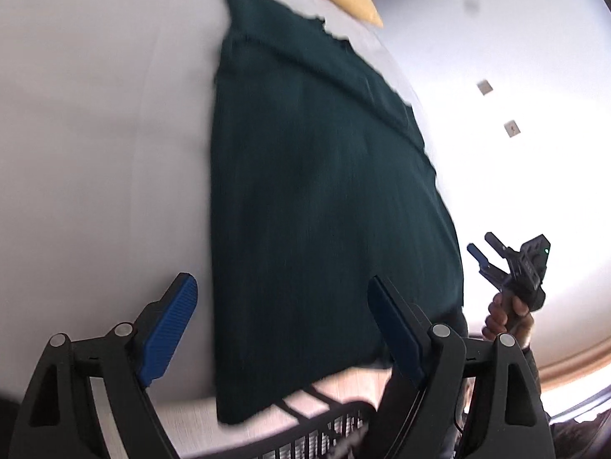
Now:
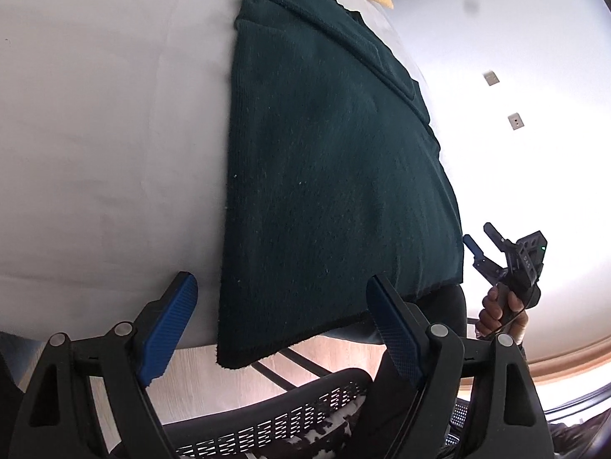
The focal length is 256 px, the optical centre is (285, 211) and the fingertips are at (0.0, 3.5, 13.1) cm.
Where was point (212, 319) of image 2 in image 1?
[209, 366]
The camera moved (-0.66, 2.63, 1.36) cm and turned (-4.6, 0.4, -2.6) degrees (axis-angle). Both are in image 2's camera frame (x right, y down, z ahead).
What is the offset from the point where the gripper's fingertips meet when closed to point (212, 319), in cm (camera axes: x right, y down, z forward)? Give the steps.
Same point in image 1: (209, 366)
Lens distortion: too large to triangulate
Estimated depth ≈ 12.0 cm
Right of the camera ≈ -3.8 cm
Down from the camera ≈ 5.6 cm
From the fingertips = (right, down, depth) - fingertips = (-3.8, 5.6, 12.0) - (0.0, 3.5, 13.1) = (-3.8, 2.1, -1.1) cm
If I closed now, would that point be between the fingertips? maybe
